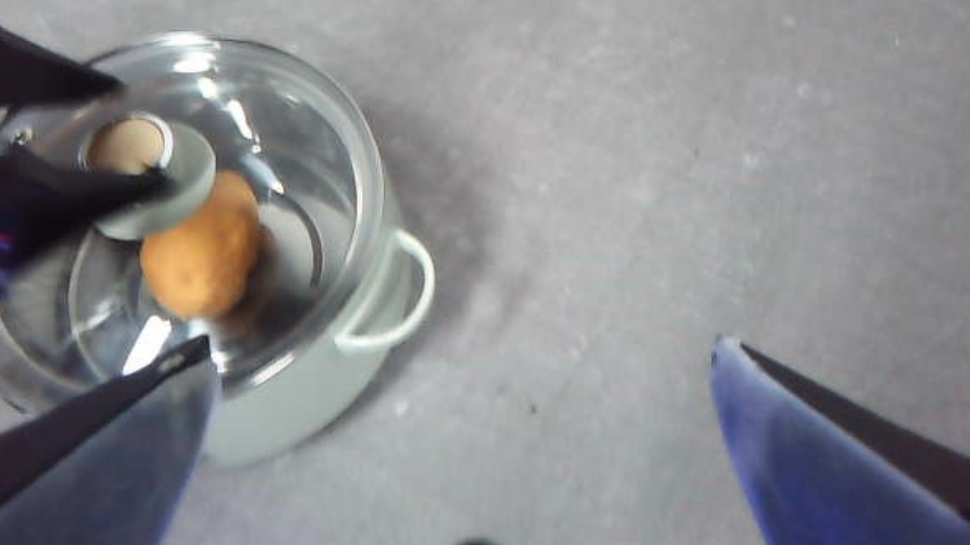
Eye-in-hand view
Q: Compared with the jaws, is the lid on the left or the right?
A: Compared with the jaws, the lid is off to the left.
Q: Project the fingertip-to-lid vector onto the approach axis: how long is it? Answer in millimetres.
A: The approach depth from the fingertips to the lid is about 354mm.
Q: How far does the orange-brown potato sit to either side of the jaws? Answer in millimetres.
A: The side offset from the fingertips to the orange-brown potato works out to 153mm left.
